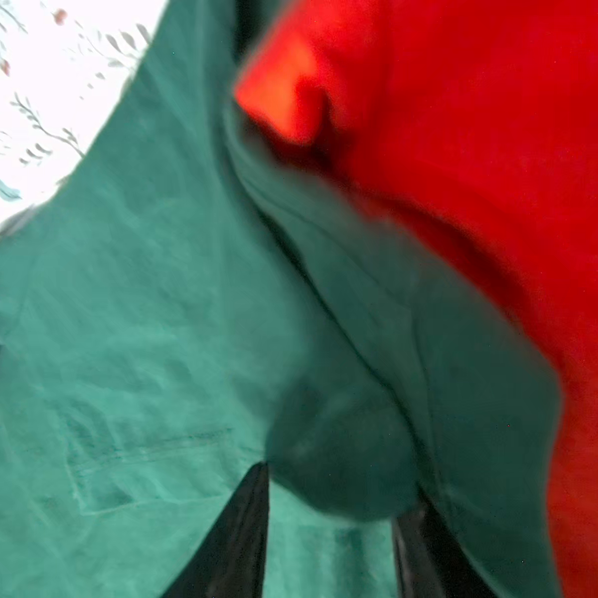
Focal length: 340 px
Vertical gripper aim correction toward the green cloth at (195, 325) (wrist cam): up
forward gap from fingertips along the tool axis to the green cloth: 47 millimeters
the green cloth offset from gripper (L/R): left 49 millimeters
